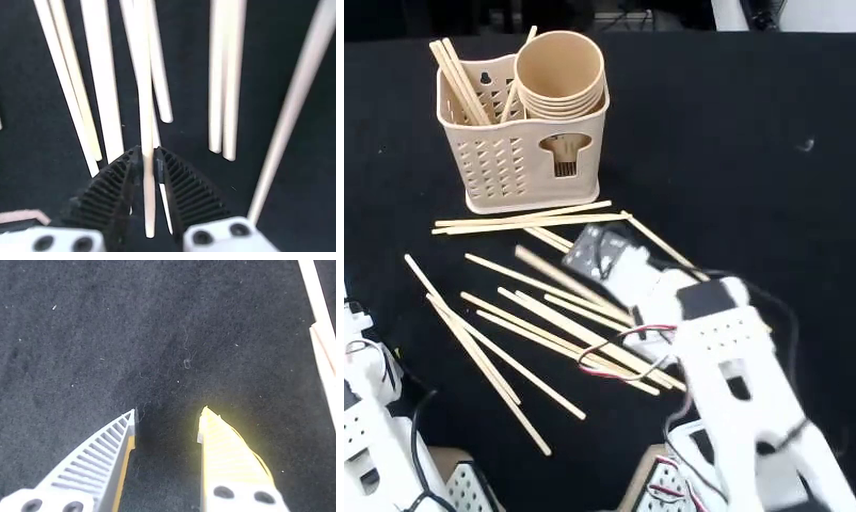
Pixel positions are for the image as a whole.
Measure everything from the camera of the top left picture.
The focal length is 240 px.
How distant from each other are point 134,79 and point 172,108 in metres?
0.03

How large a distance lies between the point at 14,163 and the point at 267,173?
0.570 ft

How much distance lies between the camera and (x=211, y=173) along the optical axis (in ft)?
0.56

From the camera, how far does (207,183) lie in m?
0.10

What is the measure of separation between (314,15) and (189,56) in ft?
0.26

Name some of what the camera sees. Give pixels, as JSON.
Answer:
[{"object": "single wooden chopstick", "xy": [143, 94]}]

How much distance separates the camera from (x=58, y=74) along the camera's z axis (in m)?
0.14

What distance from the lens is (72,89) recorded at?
5.59 inches

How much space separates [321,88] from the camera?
6.21 inches

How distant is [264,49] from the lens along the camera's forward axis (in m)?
0.14

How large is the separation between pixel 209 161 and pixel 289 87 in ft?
0.24

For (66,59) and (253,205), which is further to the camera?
(253,205)

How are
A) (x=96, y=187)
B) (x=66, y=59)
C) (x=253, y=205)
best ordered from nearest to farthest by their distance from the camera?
(x=96, y=187), (x=66, y=59), (x=253, y=205)

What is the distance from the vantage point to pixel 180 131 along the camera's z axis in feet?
0.52

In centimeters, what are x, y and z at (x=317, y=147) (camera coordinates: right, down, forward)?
(10.3, 1.5, 17.2)

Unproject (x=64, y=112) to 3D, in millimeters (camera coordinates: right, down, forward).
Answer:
(-69, -8, 146)

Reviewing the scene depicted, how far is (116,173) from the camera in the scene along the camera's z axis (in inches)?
4.22
